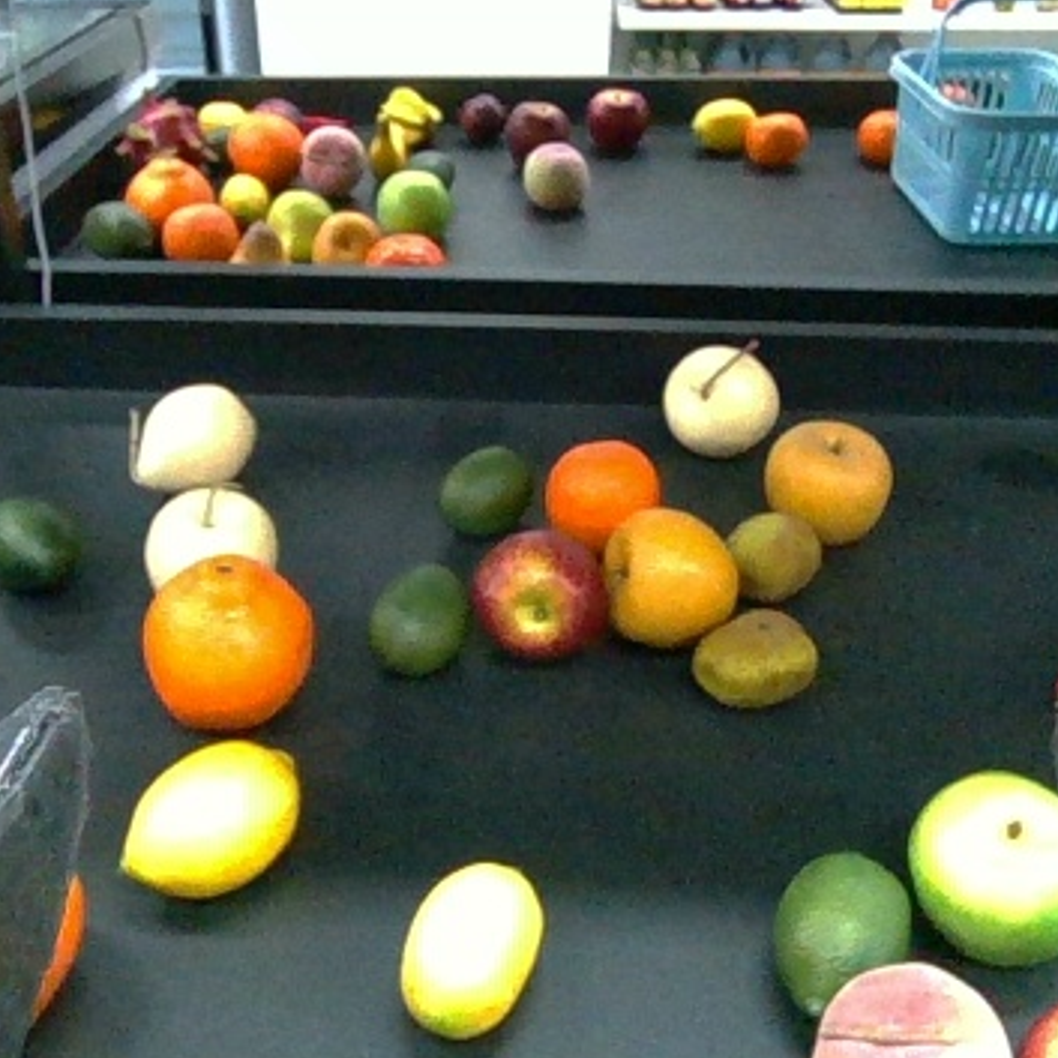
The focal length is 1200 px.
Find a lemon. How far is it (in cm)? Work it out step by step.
Position in the image: (214, 819)
Edge pixels: (191, 900), (238, 742)
Span in pixels = √((238 - 191)² + (900 - 742)²) = 165 px
Actual span ≈ 7.9 cm
Depth = focal length × actual span / span in pixels = 1200 × 7.9 / 165 = 57.5 cm
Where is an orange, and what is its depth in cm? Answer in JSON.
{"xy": [232, 639], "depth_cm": 66.0}
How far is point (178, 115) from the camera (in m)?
1.54
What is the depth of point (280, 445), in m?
0.97
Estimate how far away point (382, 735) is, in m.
0.69
